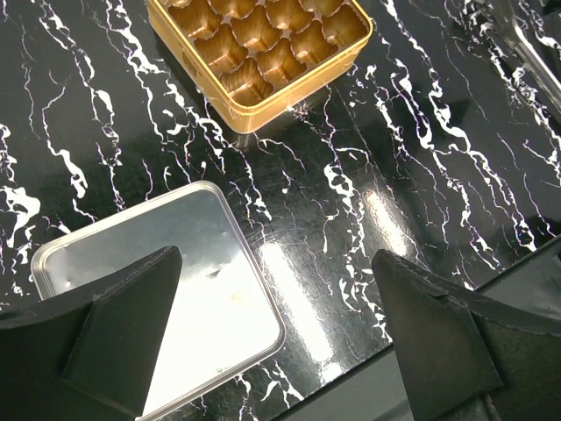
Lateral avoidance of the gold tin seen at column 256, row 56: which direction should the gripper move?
Right

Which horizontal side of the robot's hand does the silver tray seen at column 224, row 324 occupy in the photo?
Left

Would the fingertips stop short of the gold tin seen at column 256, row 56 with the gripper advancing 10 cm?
Yep

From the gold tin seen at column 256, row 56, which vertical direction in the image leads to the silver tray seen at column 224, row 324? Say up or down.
Down

